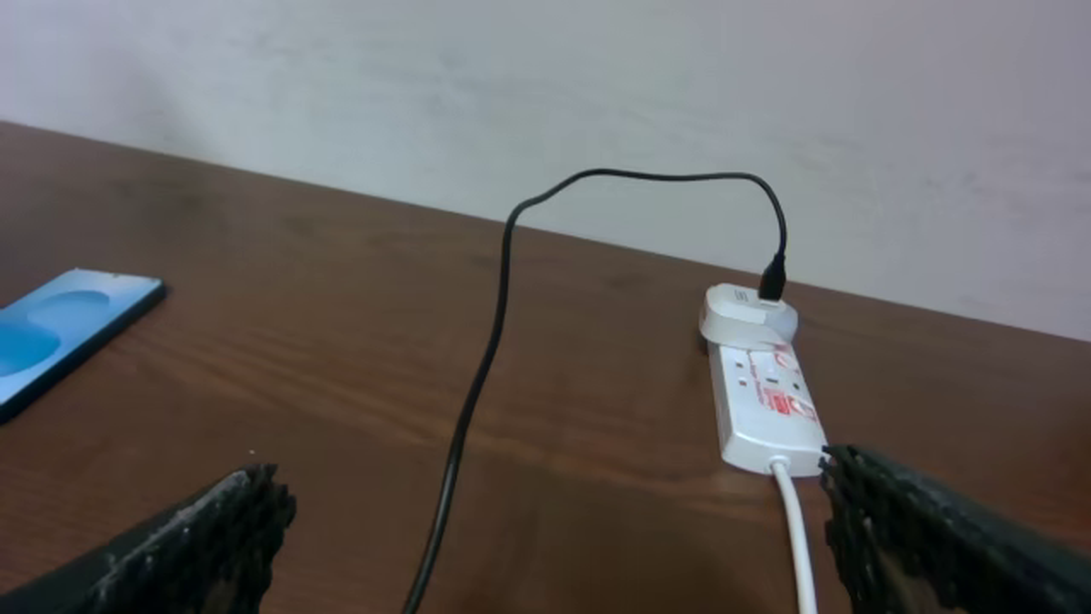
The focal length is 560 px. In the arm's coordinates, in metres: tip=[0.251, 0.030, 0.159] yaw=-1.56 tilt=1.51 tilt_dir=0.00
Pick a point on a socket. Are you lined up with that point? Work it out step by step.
Socket: pixel (766, 384)
Spot straight below the gripper: below the image
Offset right in the image ≈ 0.174 m
Offset up in the image ≈ 0.241 m
Image right, in the arm's axes = (cos(yaw), sin(yaw)) = (cos(-1.56), sin(-1.56)) = (0.011, -1.000)
Image up, in the arm's axes = (-sin(yaw), cos(yaw)) = (1.000, 0.011)
Move = offset right × image right + offset up × image up = 0.174 × (0.011, -1.000) + 0.241 × (1.000, 0.011) = (0.243, -0.171) m
Goal = tip + move = (0.251, 0.030) + (0.243, -0.171) = (0.494, -0.141) m
Distance to move = √(0.243² + (-0.171)²) = 0.297 m
Lined up (within 0.02 m)? 0.297 ≥ 0.02, so no
